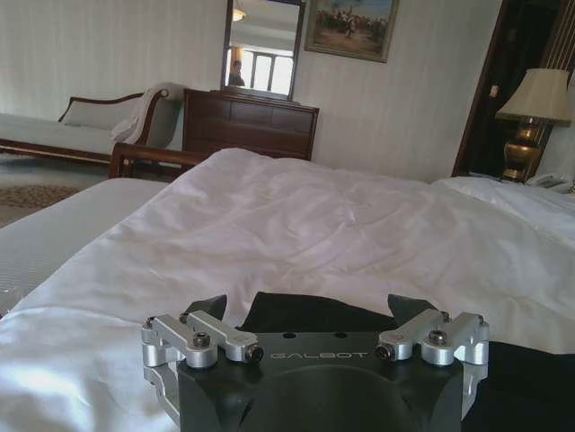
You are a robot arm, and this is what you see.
Looking through the camera, the shirt near [296, 313] is about 0.42 meters away.
Relative to the camera, the point at [77, 97] sits at a depth of 3.38 meters.
Comparing the point at [74, 53] and the point at [136, 367], the more distant object is the point at [74, 53].
Along the camera's viewing axis, the point at [31, 255] is 0.86 meters out.
The z-distance from the camera to the point at [502, 189] is 1.41 meters.
By my estimate, the point at [54, 94] is 3.40 meters from the camera.
